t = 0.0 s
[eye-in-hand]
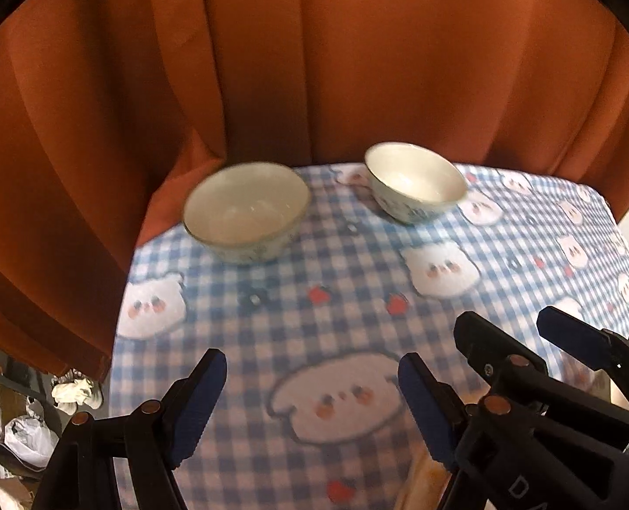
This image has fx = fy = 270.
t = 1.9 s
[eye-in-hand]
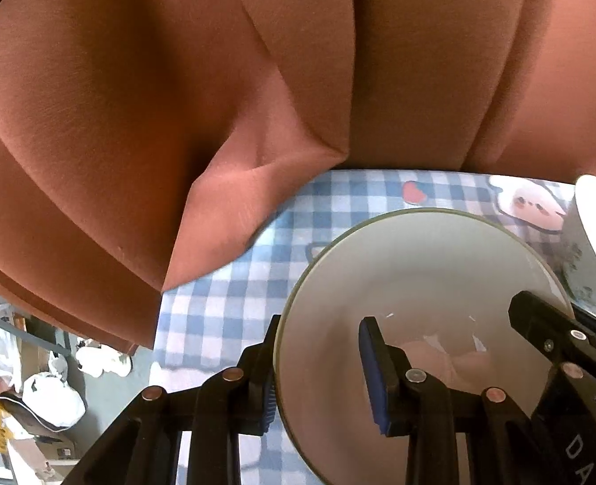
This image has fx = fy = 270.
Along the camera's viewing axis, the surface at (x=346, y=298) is 118 millimeters out.
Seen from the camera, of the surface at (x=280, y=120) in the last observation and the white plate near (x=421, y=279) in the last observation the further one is the surface at (x=280, y=120) in the last observation.
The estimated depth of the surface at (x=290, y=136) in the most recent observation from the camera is 170 millimeters.
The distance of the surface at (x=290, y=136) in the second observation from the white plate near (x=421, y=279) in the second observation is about 119 millimeters.
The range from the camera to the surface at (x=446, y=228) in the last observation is 113 millimeters.
